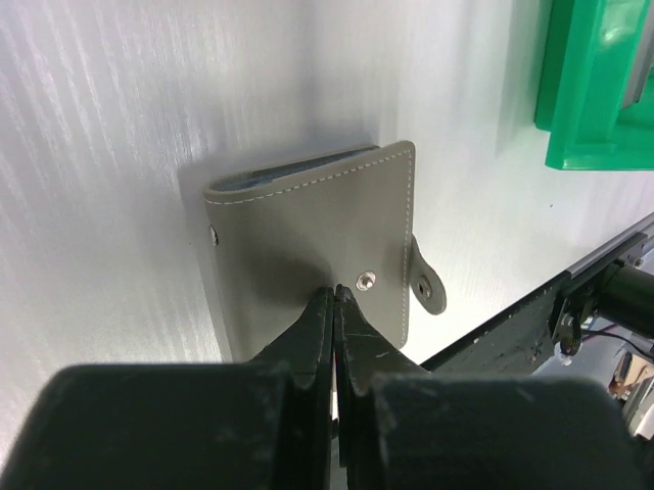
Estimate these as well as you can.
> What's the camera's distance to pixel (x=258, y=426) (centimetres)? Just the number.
3.1
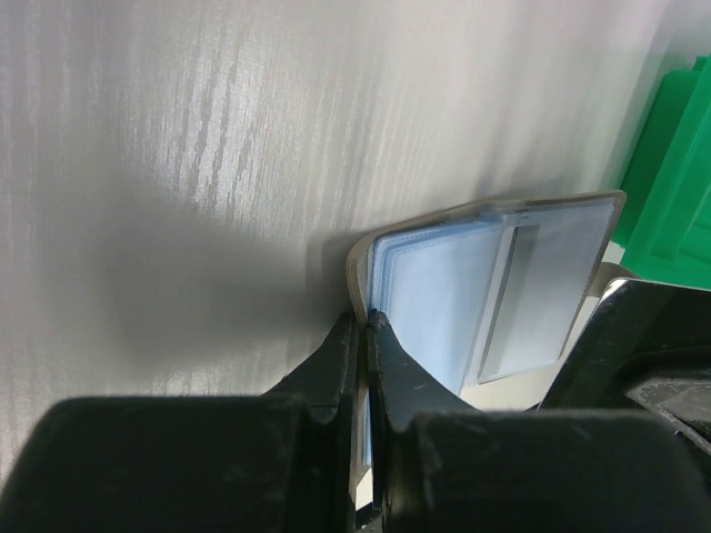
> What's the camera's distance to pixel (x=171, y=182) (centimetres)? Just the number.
9.2
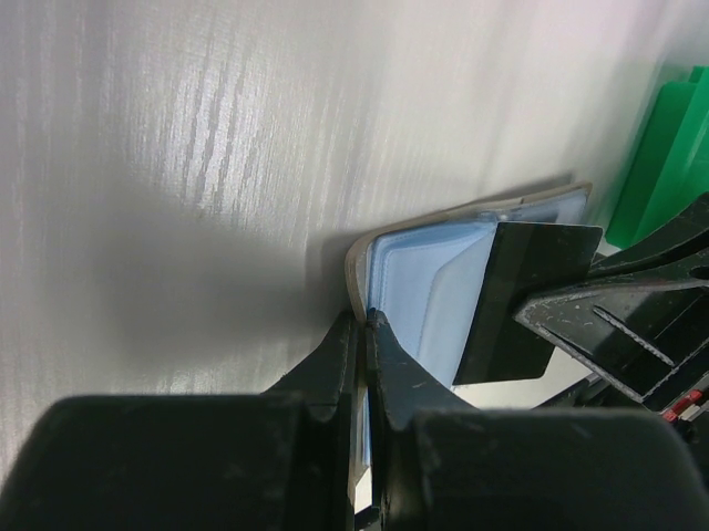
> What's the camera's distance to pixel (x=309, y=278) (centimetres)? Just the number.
12.9
